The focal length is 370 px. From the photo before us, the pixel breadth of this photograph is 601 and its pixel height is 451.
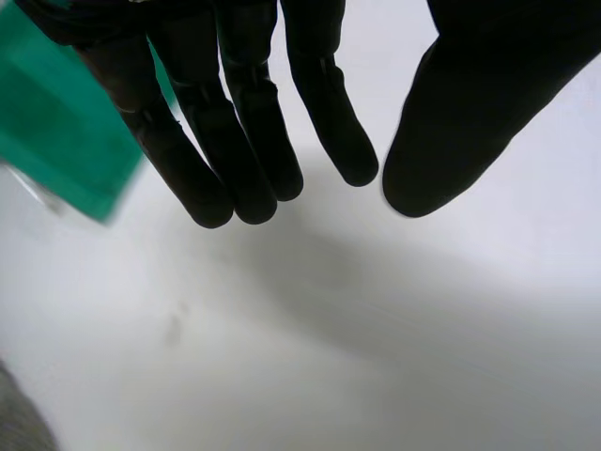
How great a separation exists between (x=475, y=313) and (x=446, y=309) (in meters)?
0.013

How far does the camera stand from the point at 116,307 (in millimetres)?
249

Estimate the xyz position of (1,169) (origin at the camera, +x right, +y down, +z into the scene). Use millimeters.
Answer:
(-288, -57, 351)

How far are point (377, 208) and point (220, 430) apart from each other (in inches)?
5.85

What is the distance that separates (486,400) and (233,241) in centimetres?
15.6

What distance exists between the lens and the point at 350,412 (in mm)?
178

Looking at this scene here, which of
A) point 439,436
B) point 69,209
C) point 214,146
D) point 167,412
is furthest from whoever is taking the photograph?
point 69,209

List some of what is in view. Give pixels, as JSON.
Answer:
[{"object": "towel", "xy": [56, 132]}]

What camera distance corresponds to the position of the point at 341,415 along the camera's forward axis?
17.9cm

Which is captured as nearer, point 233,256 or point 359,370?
point 359,370

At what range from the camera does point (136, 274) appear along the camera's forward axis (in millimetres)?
250

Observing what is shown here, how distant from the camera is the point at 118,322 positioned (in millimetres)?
244

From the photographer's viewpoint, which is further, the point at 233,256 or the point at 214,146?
the point at 233,256

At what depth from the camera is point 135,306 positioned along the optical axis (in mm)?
243

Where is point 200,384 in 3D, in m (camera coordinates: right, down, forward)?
(-0.058, 0.090, 0.211)

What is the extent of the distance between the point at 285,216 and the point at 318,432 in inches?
4.55

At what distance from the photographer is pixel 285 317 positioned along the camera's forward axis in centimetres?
20.3

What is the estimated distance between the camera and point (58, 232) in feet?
0.962
